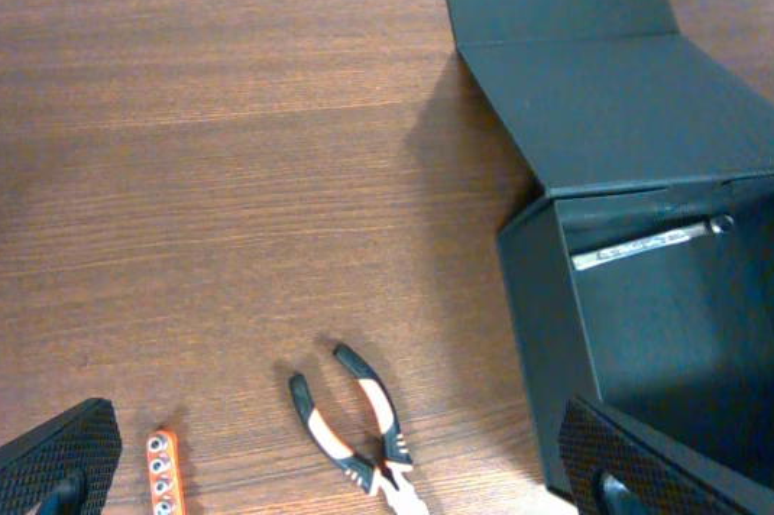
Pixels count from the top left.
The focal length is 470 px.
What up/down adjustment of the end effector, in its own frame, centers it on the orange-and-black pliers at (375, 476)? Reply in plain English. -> The up/down offset of the orange-and-black pliers at (375, 476) from the tool axis, in the gripper frame, is 18.4 centimeters down.
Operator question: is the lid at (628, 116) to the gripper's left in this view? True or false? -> False.
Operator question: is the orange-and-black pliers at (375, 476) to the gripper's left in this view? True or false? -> False.
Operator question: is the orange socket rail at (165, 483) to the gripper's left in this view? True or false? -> True.
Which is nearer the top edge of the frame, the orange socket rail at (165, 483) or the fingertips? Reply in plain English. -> The fingertips are nearer the top of the frame than the orange socket rail at (165, 483).
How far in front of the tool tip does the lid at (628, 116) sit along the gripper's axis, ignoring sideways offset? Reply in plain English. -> The remaining forward travel before the fingers are even with the lid at (628, 116) is 27.1 centimeters.
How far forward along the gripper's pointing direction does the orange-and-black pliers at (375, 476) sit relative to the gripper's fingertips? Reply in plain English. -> The gripper's remaining advance to be level with the orange-and-black pliers at (375, 476) is 13.4 centimeters.
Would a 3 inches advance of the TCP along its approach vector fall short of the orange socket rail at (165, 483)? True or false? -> True.
